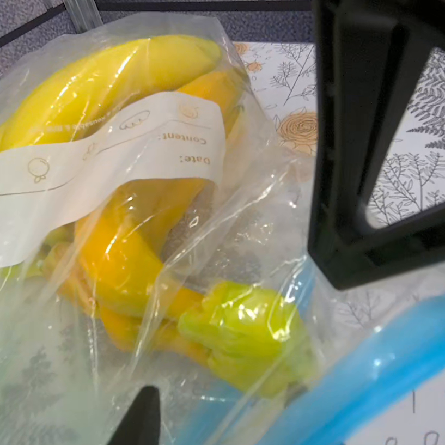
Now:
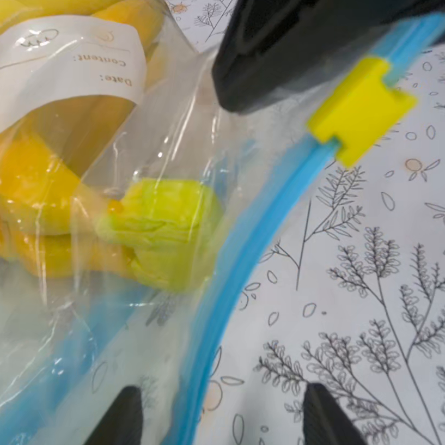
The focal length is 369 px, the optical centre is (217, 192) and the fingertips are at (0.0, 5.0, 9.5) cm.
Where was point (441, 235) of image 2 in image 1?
out of view
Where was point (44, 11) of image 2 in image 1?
[140, 92]
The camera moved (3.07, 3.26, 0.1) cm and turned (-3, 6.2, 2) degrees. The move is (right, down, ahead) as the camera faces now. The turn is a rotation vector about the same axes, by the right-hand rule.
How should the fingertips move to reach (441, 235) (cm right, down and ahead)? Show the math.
Match in image 1: out of view, so can't triangulate
Depth by eye ~ 16.6 cm
Right of the camera = (x - centre x) * depth / focal length = (441 - 217) * 16.6 / 369 = 10.1 cm
Down from the camera = (y - centre y) * depth / focal length = (235 - 192) * 16.6 / 369 = 1.9 cm
From the fingertips = (right, down, depth) - fingertips = (10.1, 1.9, 16.6) - (0.0, 5.0, 9.5) = (10.1, -3.1, 7.1) cm
If I closed now, would that point be between the fingertips? no
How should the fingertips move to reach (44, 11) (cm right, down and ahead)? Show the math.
Match in image 1: (140, 92)
Lens distortion: small, but non-square pixels can throw off triangulation
Depth by eye ~ 18.2 cm
Right of the camera ~ -8.6 cm
Down from the camera ~ -8.4 cm
From the fingertips = (right, down, depth) - fingertips = (-8.6, -8.4, 18.2) - (0.0, 5.0, 9.5) = (-8.6, -13.4, 8.7) cm
If I closed now, would that point be between the fingertips? no
